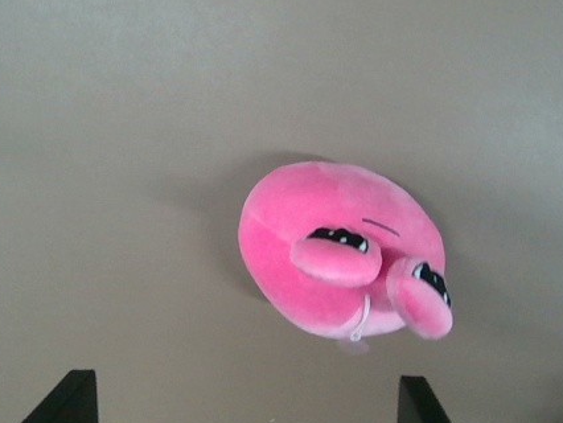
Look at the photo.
<question>Point (316, 201) or point (319, 253): which one is farther away from the camera?</question>
<answer>Point (316, 201) is the more distant one.</answer>
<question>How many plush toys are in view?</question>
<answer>There is one plush toy.</answer>
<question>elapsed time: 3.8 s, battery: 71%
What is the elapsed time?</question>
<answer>The elapsed time is 3.8 s.</answer>
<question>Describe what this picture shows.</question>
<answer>A round pink plush toy with black and white patches on its two stubby limbs lies on a plain grey-beige surface, with the dark tips of a gripper at the bottom edge.</answer>
<question>Need the farther of point (456, 255) and the toy located at (342, 249) from the camera.</question>
<answer>It would be point (456, 255).</answer>
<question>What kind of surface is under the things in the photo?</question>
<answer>It is a plain, smooth grey-beige surface.</answer>
